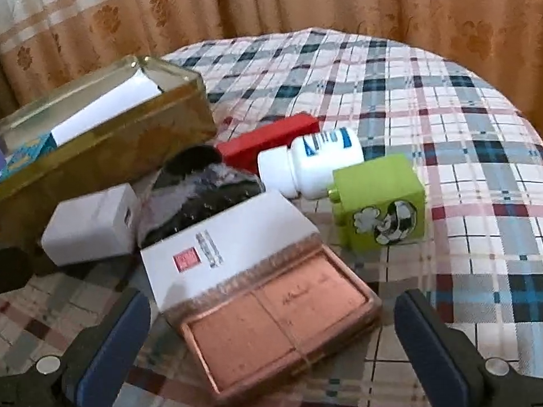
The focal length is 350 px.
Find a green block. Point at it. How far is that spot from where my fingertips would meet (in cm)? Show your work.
Where the fingertips would meet: at (273, 293), depth ≈ 12.9 cm
Green block: at (379, 196), depth ≈ 15.0 cm
Ahead = object depth - fingertip depth = 15.0 - 12.9 = 2.1 cm
Right of the fingertips ≈ 4.7 cm
Down from the fingertips ≈ -3.7 cm
Straight-line distance = √(ahead² + right² + down²) = √(2.1² + 4.7² + (-3.7)²) = 6.3 cm
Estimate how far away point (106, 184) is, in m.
0.238
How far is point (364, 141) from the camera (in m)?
0.234
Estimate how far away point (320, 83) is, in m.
0.316
